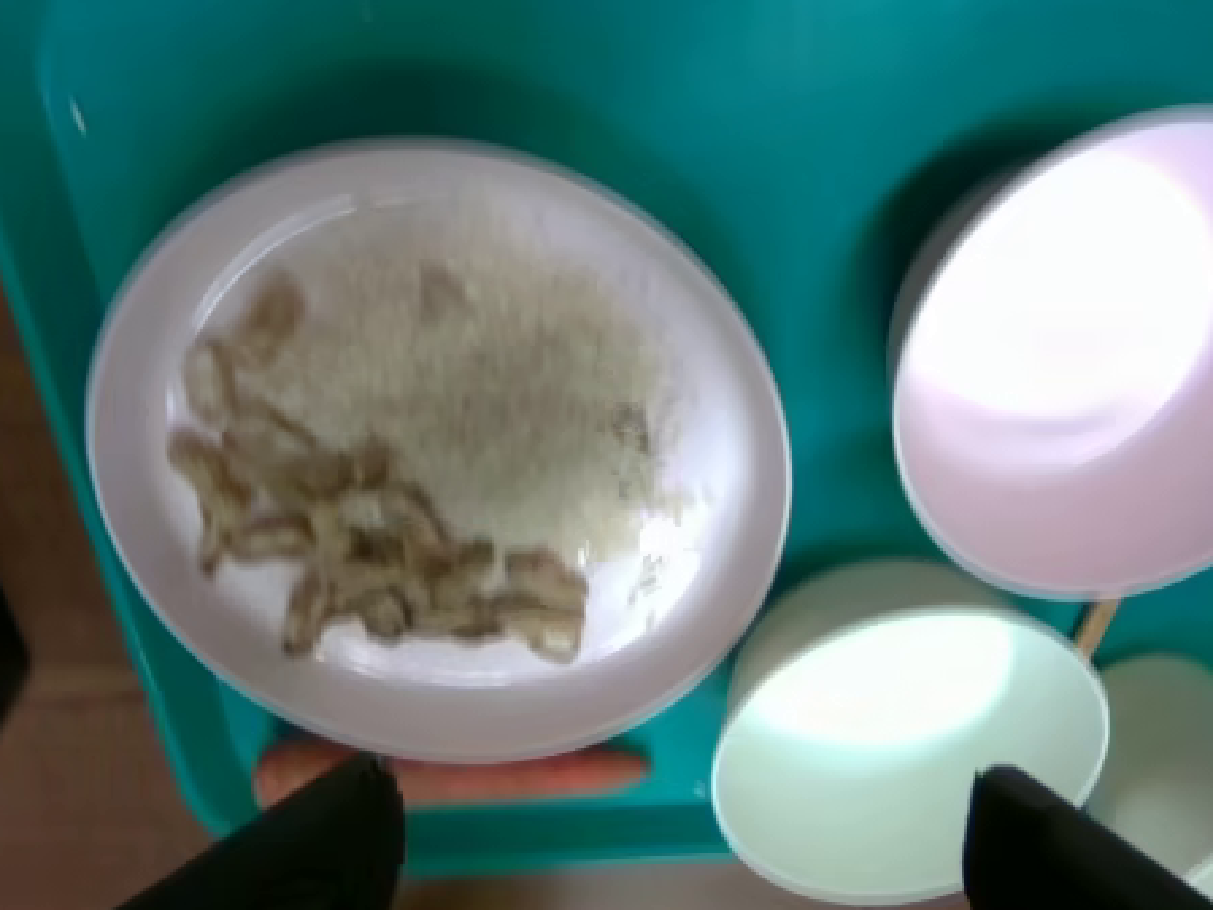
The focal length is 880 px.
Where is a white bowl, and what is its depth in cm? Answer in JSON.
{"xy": [428, 700], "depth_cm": 28.2}
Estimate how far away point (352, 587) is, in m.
0.254
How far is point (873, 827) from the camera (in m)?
0.298
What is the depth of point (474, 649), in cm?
27.6
